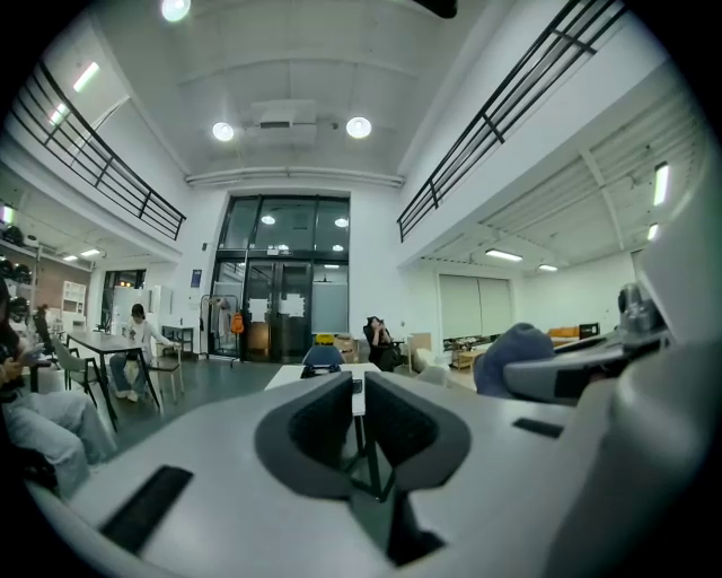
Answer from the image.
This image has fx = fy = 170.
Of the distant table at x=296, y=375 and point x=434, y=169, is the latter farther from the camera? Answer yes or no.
yes
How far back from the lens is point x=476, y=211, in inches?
71.6
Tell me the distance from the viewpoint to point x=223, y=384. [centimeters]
207.3
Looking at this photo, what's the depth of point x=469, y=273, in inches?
178.6
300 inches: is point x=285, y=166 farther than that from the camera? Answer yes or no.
no
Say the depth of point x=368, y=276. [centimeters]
398.9
